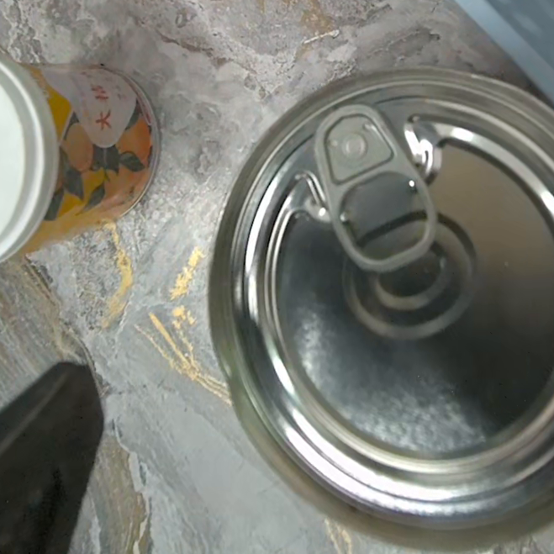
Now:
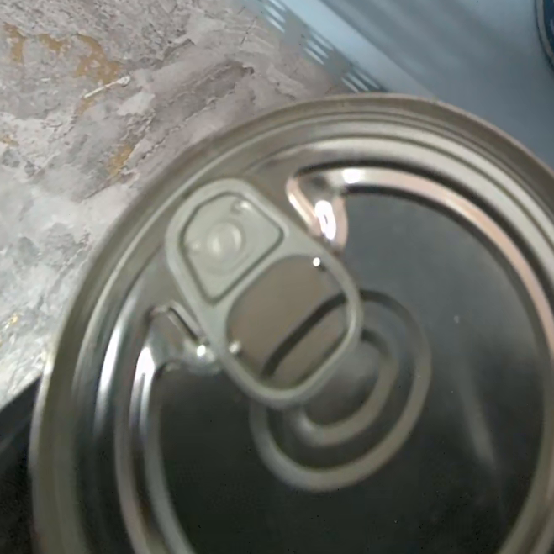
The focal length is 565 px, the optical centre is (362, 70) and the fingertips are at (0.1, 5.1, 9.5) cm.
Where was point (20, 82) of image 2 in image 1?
[260, 25]
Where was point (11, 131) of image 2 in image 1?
[252, 62]
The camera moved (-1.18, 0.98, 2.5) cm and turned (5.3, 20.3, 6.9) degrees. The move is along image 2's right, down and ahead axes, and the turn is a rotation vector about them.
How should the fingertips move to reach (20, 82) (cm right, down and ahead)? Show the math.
Same point in image 1: (260, 25)
Lens distortion: small, but non-square pixels can throw off triangulation
Estimated depth ≈ 18.1 cm
Right of the camera = (x - centre x) * depth / focal length = (20 - 362) * 18.1 / 565 = -11.0 cm
Down from the camera = (y - centre y) * depth / focal length = (82 - 70) * 18.1 / 565 = 0.4 cm
Offset = (right, down, depth) - fingertips = (-11.0, 0.4, 18.1) - (0.1, 5.1, 9.5) = (-11.1, -4.7, 8.6) cm
Between the fingers? no
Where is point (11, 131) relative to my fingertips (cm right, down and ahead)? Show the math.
Same point in image 1: (252, 62)
Lens distortion: small, but non-square pixels can throw off triangulation
Estimated depth ≈ 17.9 cm
Right of the camera = (x - centre x) * depth / focal length = (11 - 362) * 17.9 / 565 = -11.1 cm
Down from the camera = (y - centre y) * depth / focal length = (131 - 70) * 17.9 / 565 = 1.9 cm
Offset = (right, down, depth) - fingertips = (-11.1, 1.9, 17.9) - (0.1, 5.1, 9.5) = (-11.2, -3.2, 8.4) cm
Between the fingers? no
